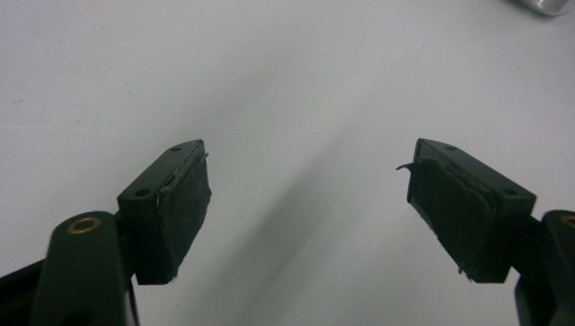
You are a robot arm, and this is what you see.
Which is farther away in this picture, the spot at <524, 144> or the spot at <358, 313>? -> The spot at <524, 144> is the farther one.
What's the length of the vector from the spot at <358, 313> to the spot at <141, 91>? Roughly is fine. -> Straight line: 16 centimetres.
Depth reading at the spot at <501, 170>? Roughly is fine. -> Its depth is about 17 centimetres.
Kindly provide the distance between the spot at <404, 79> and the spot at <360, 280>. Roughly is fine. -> About 12 centimetres apart.
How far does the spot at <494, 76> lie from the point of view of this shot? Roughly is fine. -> 18 centimetres or so.
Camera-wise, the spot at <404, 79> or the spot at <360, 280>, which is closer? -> The spot at <360, 280> is closer to the camera.
